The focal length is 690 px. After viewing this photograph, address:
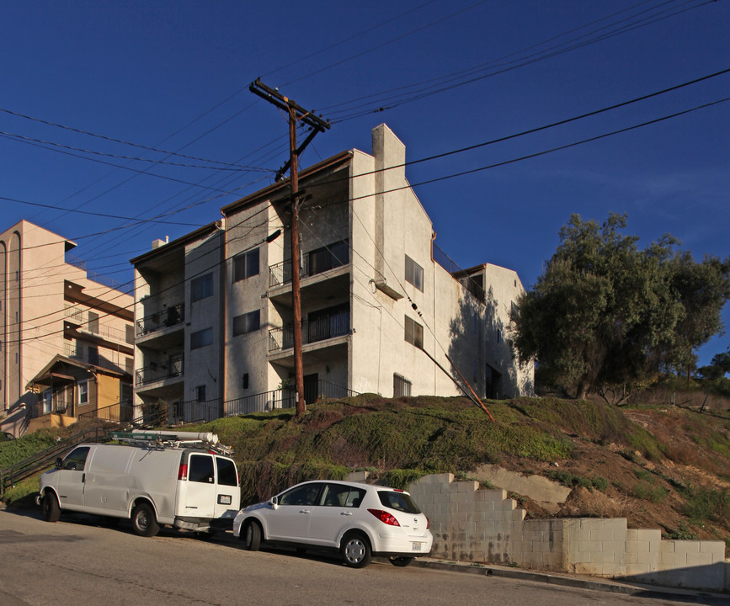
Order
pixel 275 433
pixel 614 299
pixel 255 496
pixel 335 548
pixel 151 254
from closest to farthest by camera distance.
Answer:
pixel 335 548 < pixel 255 496 < pixel 275 433 < pixel 614 299 < pixel 151 254

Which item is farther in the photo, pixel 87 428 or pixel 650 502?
pixel 87 428

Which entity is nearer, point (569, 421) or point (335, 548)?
point (335, 548)

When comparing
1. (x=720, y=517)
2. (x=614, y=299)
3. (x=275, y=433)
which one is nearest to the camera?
(x=720, y=517)

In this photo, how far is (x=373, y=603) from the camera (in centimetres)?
816

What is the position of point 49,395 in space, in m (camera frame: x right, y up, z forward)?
(-20.60, -6.02, 44.72)

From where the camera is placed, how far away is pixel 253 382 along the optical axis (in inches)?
1221

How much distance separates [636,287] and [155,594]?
27.1 metres

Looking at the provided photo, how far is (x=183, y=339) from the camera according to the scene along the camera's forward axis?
37.6 metres

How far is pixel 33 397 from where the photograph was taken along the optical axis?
45812mm

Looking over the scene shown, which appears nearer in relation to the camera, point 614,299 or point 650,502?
point 650,502

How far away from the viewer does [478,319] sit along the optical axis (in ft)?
129

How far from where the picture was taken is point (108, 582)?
8820 millimetres

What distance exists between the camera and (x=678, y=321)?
31172mm

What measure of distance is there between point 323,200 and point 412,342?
25.1 ft

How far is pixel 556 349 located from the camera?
32375 millimetres

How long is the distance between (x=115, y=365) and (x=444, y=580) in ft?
144

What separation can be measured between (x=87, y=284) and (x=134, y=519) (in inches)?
1555

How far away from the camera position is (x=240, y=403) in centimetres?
3145

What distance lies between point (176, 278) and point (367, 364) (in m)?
17.1

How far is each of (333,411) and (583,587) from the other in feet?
36.3

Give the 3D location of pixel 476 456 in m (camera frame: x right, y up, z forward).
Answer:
(2.43, -3.35, 14.95)

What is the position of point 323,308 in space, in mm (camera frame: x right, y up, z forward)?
(-1861, -247, 30906)
